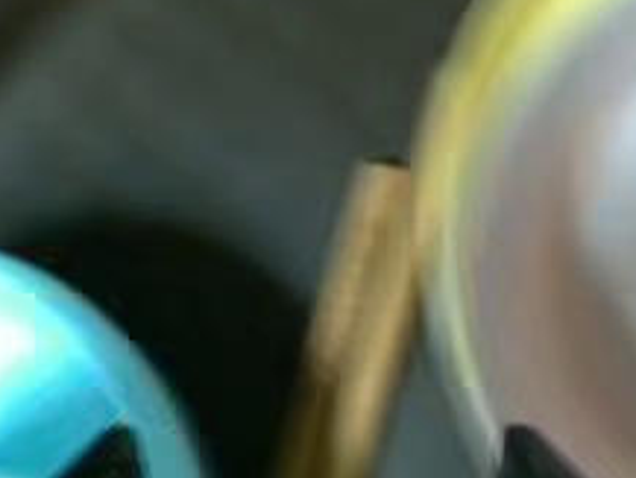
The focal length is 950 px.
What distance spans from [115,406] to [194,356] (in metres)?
0.02

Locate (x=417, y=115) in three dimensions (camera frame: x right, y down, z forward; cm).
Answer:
(2.2, -2.8, 21.2)

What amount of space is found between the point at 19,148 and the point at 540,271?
4.92 inches

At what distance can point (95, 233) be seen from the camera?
223 millimetres

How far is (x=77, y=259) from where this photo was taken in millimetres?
223

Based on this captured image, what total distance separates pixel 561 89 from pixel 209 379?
9.9 cm

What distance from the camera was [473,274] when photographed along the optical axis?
19.6 cm

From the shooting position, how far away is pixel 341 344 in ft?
0.69

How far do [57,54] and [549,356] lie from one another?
134 mm

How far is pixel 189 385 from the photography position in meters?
0.22

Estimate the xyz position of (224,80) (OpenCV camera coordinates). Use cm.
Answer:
(-2.2, -3.7, 22.0)

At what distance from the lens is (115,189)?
223 millimetres

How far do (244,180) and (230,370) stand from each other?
4.3 cm

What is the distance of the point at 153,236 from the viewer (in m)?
0.22

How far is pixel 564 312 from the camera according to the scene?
204 mm

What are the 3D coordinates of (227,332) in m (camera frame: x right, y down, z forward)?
(-0.020, 0.021, 0.216)

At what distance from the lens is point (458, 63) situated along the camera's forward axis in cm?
21.0
